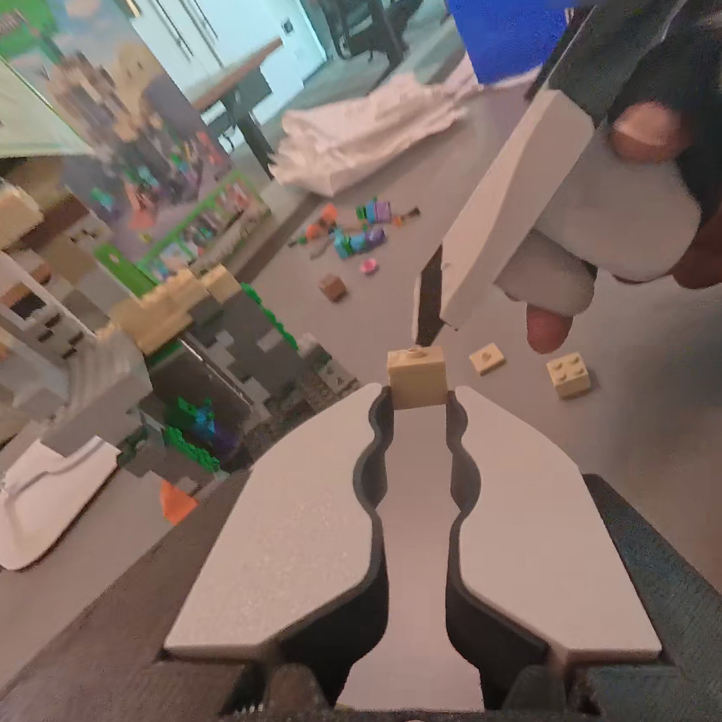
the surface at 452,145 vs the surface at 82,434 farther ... The surface at 452,145
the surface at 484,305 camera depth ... 0.296 m
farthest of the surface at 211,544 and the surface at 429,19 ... The surface at 429,19
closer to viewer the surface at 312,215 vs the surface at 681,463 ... The surface at 681,463
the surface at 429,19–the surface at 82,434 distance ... 4.999 m
